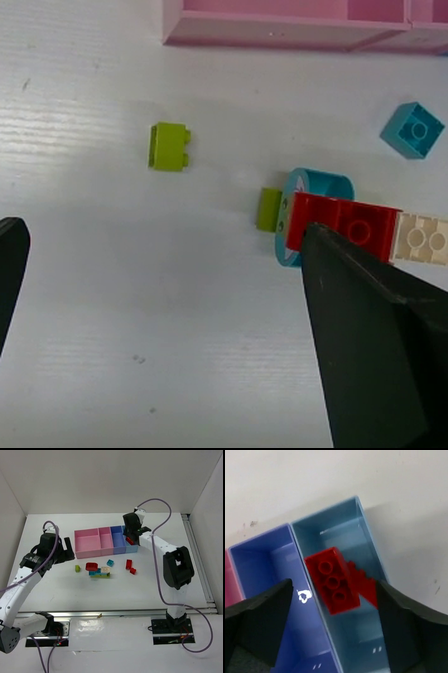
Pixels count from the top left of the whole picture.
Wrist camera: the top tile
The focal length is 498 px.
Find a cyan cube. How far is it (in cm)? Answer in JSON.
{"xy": [411, 130], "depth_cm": 37.3}
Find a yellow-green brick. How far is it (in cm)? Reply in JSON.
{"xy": [168, 145], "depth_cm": 32.9}
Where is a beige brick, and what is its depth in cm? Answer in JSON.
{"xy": [429, 239], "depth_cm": 31.4}
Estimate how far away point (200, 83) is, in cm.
36.3
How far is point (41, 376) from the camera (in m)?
0.349
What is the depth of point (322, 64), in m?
0.380
